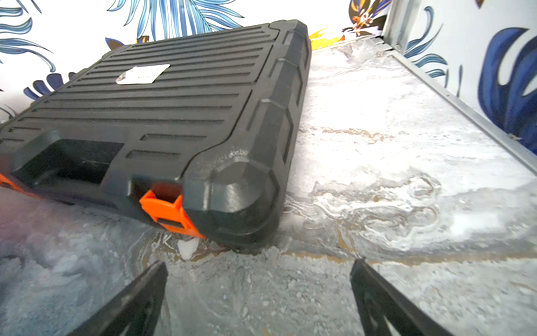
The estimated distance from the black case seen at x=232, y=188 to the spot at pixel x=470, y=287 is 0.157 meters.
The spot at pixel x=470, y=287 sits 0.115 meters from the camera.
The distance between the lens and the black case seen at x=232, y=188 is 0.107 meters.
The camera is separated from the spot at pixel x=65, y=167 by 0.196 meters.
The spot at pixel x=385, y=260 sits 0.132 meters from the camera.
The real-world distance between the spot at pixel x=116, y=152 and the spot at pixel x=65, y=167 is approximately 0.085 meters.
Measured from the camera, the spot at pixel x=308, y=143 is 0.214 meters away.
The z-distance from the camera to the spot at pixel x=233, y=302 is 0.135 meters.
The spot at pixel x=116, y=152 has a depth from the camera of 0.165 meters.
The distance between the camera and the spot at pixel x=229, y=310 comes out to 0.132 meters.
